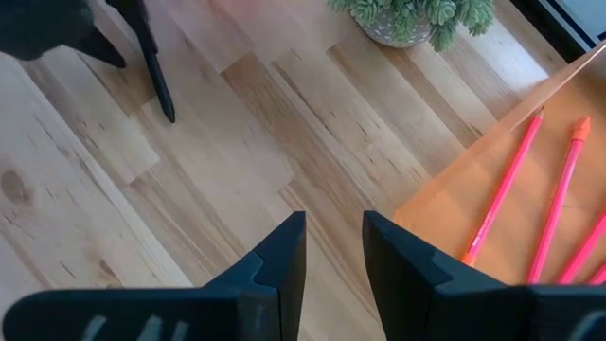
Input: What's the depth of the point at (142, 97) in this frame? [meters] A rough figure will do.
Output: 0.28
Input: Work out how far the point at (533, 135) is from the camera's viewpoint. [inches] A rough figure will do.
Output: 11
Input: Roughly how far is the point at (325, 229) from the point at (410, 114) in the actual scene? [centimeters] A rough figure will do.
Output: 13
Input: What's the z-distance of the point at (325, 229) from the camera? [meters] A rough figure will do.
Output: 0.27
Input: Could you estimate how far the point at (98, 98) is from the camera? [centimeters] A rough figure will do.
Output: 27
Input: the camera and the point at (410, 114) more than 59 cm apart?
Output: nope
